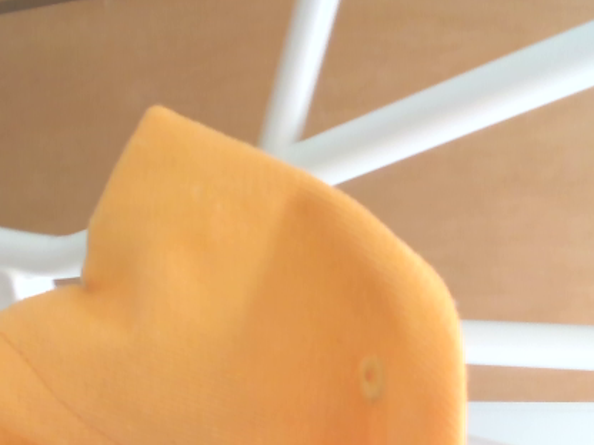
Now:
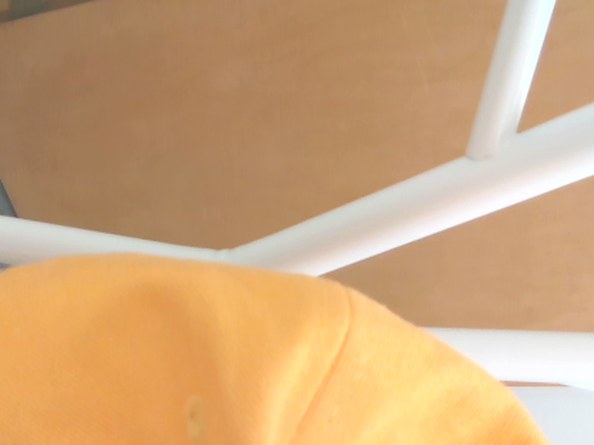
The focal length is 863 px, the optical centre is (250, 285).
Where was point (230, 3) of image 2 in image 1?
[138, 24]
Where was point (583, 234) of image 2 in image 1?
[465, 258]
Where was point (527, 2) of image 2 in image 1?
[301, 35]
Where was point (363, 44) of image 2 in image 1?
[264, 71]
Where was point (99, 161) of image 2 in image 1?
[4, 173]
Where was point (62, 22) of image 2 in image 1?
out of view
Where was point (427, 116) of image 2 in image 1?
hidden
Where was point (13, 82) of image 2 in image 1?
out of view
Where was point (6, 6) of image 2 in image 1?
out of view
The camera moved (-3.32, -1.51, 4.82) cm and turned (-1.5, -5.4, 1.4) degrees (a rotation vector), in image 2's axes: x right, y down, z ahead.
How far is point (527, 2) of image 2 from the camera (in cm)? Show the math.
Same point in image 1: (301, 35)
Lens distortion: small
Without the rotation = (301, 35) rotated by (1.5, 5.4, -1.4) degrees = (378, 6)
Parallax in x = 378 − 527 = -149 px
Pixels from centre = 378 − 250 = 128 px
Depth = (focal length × move right − pixels from centre × move ahead) ÷ parallax = (863 × (-3.32) − 128 × 4.82) ÷ (-149) = (-2865.16 − 616.96) ÷ (-149) = -3482.12 ÷ (-149) = 23.4 cm
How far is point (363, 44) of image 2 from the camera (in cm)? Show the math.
Same point in image 1: (264, 71)
Lens distortion: small
Without the rotation = (264, 71) rotated by (1.5, 5.4, -1.4) degrees = (341, 44)
Parallax in x = 341 − 363 = -22 px
Pixels from centre = 341 − 250 = 91 px
Depth = (focal length × move right − pixels from centre × move ahead) ÷ parallax = (863 × (-3.32) − 91 × 4.82) ÷ (-22) = (-2865.16 − 438.62) ÷ (-22) = -3303.78 ÷ (-22) = 150.2 cm
